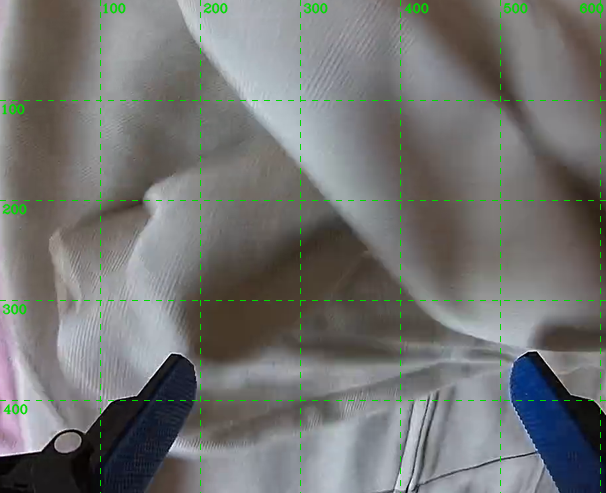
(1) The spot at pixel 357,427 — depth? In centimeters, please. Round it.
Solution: roughly 20 centimeters
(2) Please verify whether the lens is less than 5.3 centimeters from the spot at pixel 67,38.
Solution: no
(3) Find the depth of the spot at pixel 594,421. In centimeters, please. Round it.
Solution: roughly 6 centimeters
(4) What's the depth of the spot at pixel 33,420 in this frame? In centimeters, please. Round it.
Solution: roughly 14 centimeters
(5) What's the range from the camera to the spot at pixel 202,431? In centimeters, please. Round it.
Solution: roughly 16 centimeters
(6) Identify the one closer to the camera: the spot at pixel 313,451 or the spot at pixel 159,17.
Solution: the spot at pixel 159,17
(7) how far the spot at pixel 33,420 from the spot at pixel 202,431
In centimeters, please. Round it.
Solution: roughly 8 centimeters
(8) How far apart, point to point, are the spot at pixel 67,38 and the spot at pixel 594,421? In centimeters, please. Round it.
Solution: roughly 21 centimeters
